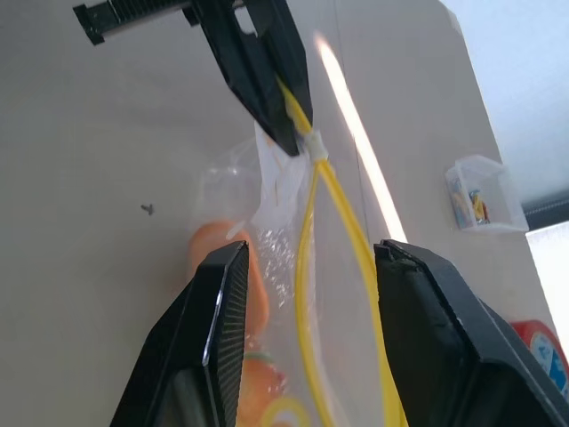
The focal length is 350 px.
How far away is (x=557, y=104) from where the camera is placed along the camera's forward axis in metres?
0.77

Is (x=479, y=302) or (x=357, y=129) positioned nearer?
(x=479, y=302)

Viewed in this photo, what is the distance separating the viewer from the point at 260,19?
0.14 metres

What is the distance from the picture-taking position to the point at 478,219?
455mm

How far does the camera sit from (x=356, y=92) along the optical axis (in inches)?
16.82

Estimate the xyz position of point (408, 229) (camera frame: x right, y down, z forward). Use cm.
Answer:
(14.8, 1.6, 39.9)

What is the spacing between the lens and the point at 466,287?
0.221 feet

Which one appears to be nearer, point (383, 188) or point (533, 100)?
point (383, 188)

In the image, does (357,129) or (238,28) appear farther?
(357,129)

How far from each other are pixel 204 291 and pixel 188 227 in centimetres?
17.6

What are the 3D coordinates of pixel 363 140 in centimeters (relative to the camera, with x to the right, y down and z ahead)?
(9.7, -8.5, 40.3)

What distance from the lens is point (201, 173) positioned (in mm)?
259

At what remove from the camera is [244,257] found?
9.4 centimetres

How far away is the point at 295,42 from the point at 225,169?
0.14 metres

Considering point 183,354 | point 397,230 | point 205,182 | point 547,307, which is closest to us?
point 183,354

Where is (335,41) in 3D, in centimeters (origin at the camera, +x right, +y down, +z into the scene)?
(7.1, -22.0, 43.8)

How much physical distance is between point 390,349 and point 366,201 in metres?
0.30

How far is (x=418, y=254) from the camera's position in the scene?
79 millimetres

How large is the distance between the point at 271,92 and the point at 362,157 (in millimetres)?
266

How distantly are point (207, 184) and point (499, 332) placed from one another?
22.4 cm

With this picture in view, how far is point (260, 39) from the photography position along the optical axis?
14.2cm

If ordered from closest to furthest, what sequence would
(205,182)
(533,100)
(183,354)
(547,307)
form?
(183,354), (205,182), (547,307), (533,100)
